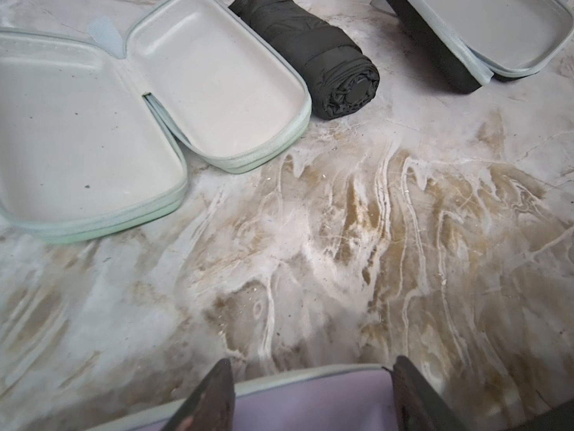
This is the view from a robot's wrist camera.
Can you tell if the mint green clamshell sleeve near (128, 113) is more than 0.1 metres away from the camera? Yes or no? Yes
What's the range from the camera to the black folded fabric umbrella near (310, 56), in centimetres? The camera sees the black folded fabric umbrella near (310, 56) at a depth of 19.8 centimetres.
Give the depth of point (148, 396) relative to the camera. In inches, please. Relative to the camera, point (148, 396) sits at a depth of 4.9 inches.
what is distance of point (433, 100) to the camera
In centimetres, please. Point (433, 100) has a depth from the camera of 23.4 centimetres.
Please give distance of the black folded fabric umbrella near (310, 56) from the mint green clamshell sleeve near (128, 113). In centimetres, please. The black folded fabric umbrella near (310, 56) and the mint green clamshell sleeve near (128, 113) sit about 13.7 centimetres from each other.
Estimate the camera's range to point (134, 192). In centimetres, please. Point (134, 192) appears at a camera distance of 16.6 centimetres.
